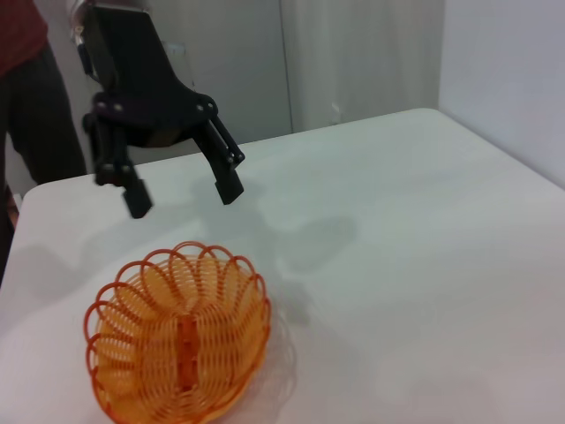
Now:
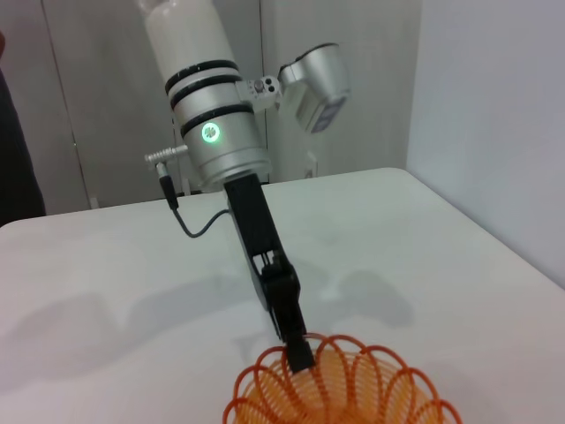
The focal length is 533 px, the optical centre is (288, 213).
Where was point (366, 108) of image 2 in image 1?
[391, 50]
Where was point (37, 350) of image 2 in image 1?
[74, 305]
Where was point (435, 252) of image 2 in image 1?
[472, 190]
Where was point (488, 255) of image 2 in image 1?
[529, 190]
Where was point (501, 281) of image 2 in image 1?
[545, 215]
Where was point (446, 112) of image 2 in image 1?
[479, 42]
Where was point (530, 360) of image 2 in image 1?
out of view
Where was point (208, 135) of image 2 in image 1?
moved
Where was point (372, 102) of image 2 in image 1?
[397, 43]
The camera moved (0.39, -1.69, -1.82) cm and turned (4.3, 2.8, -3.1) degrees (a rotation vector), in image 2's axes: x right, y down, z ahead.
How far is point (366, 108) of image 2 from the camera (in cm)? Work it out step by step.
In image 1: (391, 50)
Lens distortion: small
Without the rotation = (391, 50) rotated by (-4.3, -2.8, 3.1) degrees = (370, 99)
Disparity in y = 99 - 108 = -9 px, too small to triangulate
Estimated depth ≈ 129.5 cm
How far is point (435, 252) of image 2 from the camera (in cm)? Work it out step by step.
In image 1: (472, 190)
Lens distortion: small
Without the rotation = (472, 190) rotated by (-4.3, -2.8, 3.1) degrees = (443, 239)
Disparity in y = 239 - 252 = -13 px
Pixels from centre = 239 - 213 = 26 px
Depth = (focal length · move down - pixels from centre · move ahead) / disparity = (533 · (-1.69) - 26 · (-1.82)) / (-13) = (-900.77 - (-47.32)) / (-13) = -853.45 / (-13) = 65.7 cm
